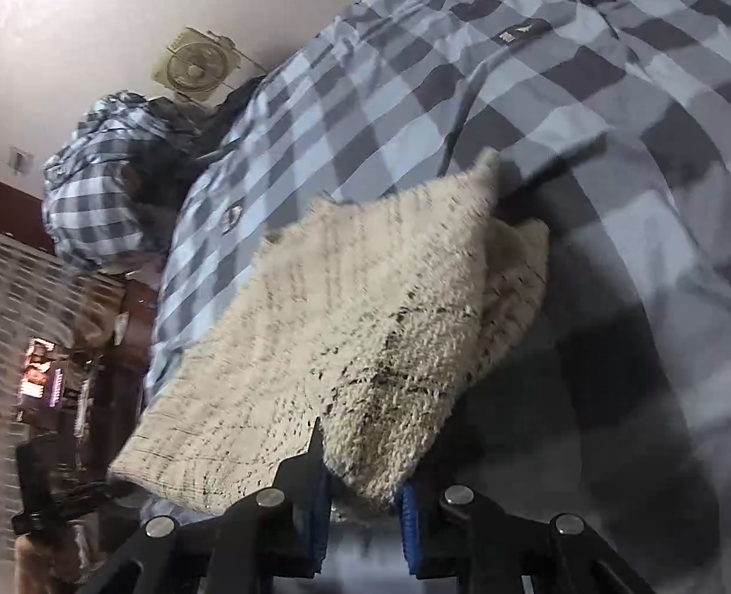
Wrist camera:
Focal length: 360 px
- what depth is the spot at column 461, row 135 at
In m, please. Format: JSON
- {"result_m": 0.392}
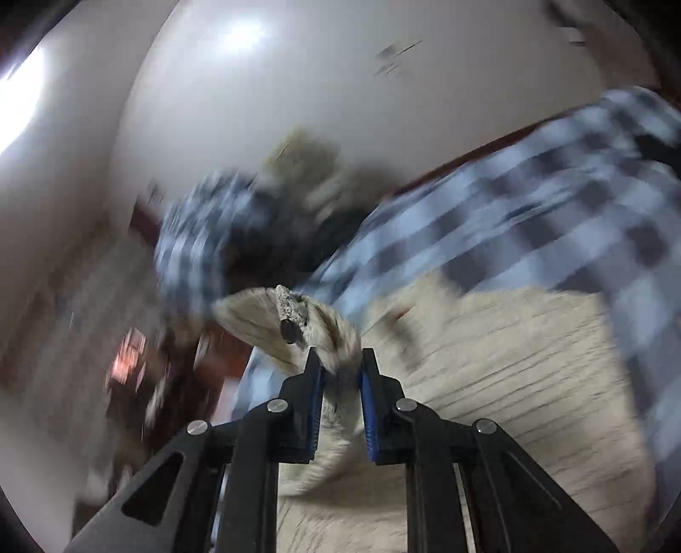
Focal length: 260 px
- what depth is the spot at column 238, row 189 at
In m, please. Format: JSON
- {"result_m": 1.167}
